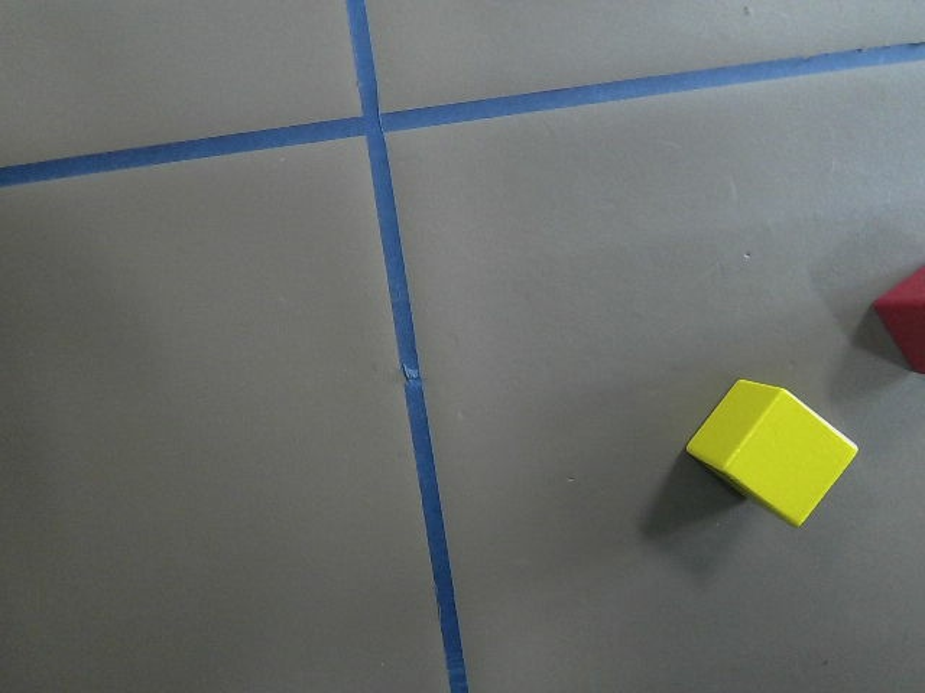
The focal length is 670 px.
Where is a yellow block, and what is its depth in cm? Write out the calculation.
Location: (762, 439)
Edges: (740, 490), (805, 405)
Size in the image = √((805 - 740)² + (490 - 405)²) = 107 px
Actual size ≈ 5.1 cm
Depth = focal length × actual size / size in the image = 670 × 5.1 / 107 = 31.9 cm
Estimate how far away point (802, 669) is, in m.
0.38
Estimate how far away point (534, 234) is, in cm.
35.9
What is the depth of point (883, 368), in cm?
37.0
